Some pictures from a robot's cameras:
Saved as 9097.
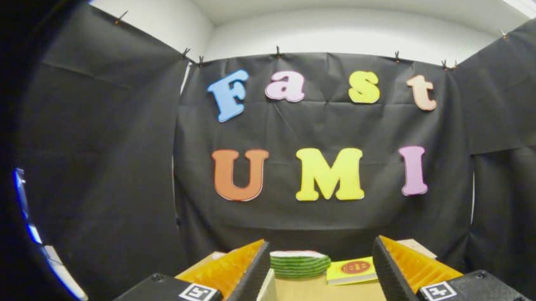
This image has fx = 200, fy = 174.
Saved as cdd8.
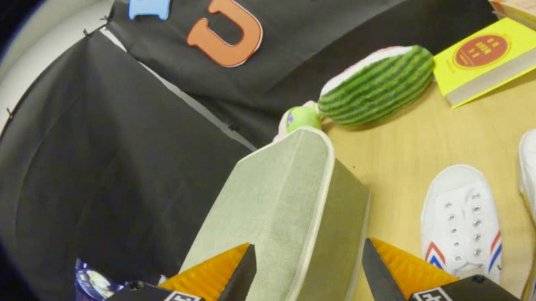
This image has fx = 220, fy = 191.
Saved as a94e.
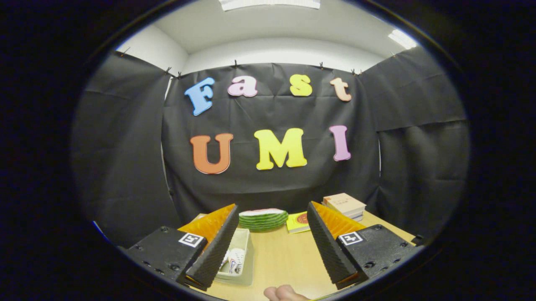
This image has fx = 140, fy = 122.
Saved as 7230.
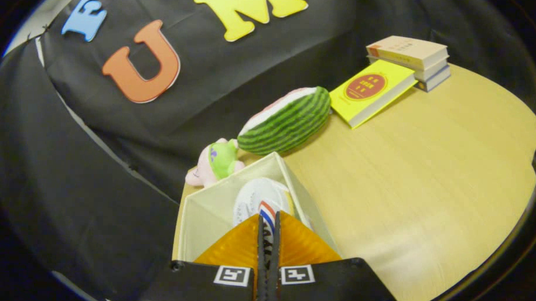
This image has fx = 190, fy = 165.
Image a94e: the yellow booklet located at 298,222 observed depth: 66.4 centimeters.
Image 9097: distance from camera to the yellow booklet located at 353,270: 65.9 centimeters.
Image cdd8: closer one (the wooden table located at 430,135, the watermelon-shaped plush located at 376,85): The wooden table.
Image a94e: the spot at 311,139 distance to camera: 97.1 centimeters.
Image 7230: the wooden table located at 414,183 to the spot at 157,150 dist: 92.8 centimeters.
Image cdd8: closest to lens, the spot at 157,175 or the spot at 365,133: The spot at 365,133.
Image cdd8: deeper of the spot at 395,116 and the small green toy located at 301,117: The small green toy located at 301,117.
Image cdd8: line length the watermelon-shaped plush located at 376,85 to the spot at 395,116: 12.6 centimeters.
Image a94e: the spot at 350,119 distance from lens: 96.8 centimeters.
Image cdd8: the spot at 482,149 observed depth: 20.7 centimeters.
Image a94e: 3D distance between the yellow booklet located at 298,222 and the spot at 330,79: 134.5 centimeters.
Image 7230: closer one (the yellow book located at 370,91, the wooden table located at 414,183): The wooden table.
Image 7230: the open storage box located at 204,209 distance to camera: 32.8 centimeters.
